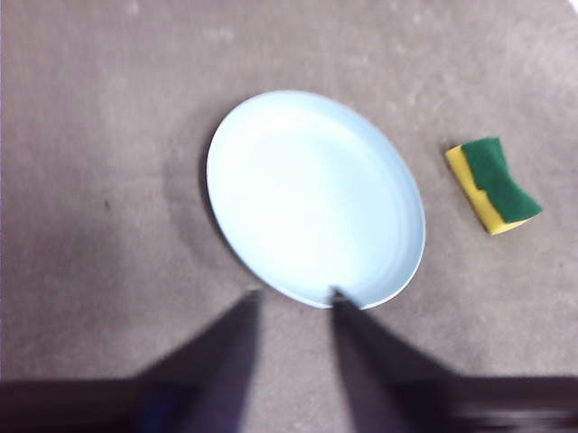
Q1. If you kept only the pixel columns with index above width / 2, would the sponge still be visible?
A1. Yes

Q2. If a plan requires the sponge to be left of the gripper in the camera view, is that requirement met?
A2. No

